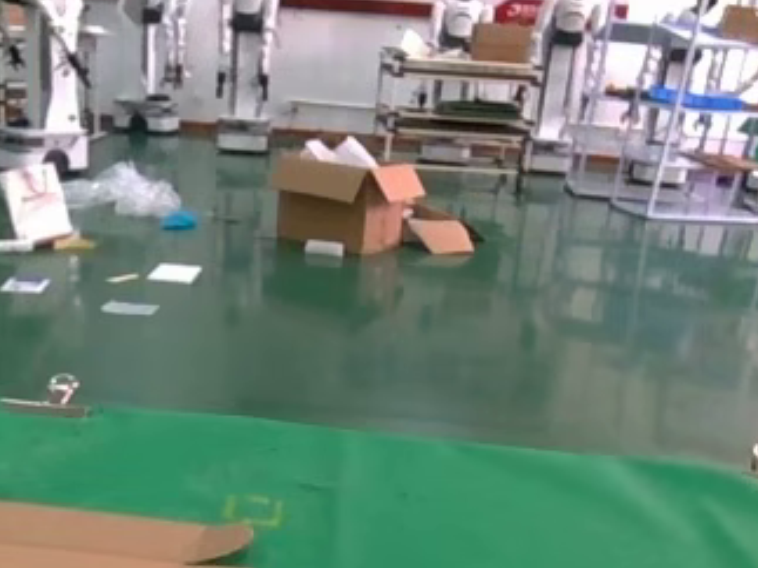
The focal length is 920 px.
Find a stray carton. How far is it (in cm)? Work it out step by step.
Pixel: (346, 205)
Opposite edges: (280, 201), (404, 211)
Apparent size = sqrt((404 - 280)^2 + (211 - 201)^2) = 124 px
True size ≈ 56.8 cm
Distance from the camera = focal length * true size / apparent size = 920 * 56.8 / 124 = 421.4 cm
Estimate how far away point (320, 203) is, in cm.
411.3
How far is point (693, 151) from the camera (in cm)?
513.0
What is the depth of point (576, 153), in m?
5.555
